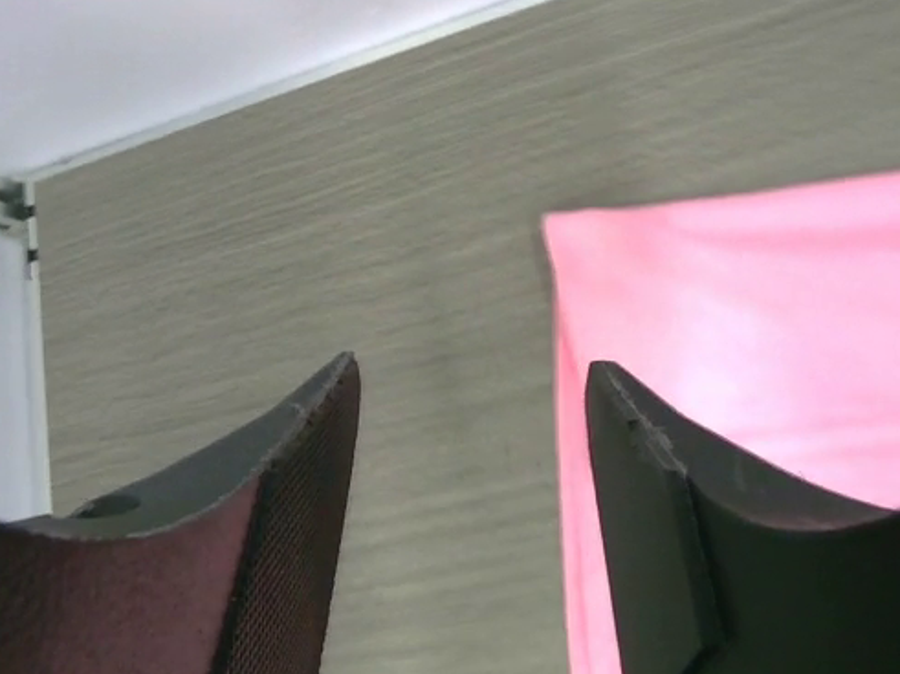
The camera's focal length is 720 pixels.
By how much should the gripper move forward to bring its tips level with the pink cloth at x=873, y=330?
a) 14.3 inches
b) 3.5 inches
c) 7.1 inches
b)
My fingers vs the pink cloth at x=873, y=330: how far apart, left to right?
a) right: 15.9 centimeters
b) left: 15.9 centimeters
a)
